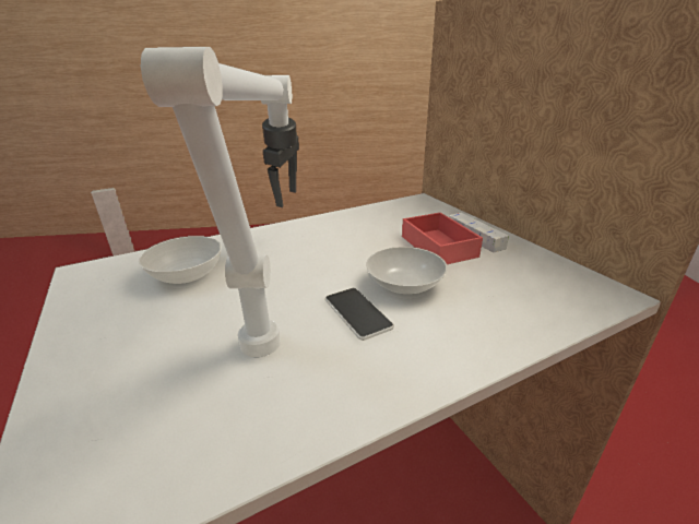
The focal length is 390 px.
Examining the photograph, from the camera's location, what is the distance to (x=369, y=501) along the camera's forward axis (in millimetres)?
1298

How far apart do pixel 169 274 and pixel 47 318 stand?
0.24m

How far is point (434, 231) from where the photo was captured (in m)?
1.09

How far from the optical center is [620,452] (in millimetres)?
1437

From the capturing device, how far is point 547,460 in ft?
3.80

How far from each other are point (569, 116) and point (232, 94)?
74.3 centimetres

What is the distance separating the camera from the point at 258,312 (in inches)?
24.79

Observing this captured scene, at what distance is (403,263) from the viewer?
902mm

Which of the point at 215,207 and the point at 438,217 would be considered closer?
the point at 215,207

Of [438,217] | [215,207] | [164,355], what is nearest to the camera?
[215,207]

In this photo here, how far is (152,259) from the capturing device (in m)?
0.90

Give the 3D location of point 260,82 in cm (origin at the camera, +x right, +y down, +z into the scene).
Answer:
(-13.8, -27.9, 60.1)

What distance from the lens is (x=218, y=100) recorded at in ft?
1.32

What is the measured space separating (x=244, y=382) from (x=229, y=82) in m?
0.43

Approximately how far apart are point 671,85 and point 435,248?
0.52 m

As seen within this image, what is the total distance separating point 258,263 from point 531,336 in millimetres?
493

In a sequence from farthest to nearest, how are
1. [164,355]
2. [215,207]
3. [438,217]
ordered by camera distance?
[438,217]
[164,355]
[215,207]

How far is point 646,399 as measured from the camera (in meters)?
1.65

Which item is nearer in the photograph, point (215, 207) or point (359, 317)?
point (215, 207)

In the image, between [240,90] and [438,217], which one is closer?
[240,90]

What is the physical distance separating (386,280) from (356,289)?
0.08 metres

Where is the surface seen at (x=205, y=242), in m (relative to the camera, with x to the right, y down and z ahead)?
(-0.355, -0.047, 0.954)

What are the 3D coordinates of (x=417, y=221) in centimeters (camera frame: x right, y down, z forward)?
(18.7, -11.2, 106.1)
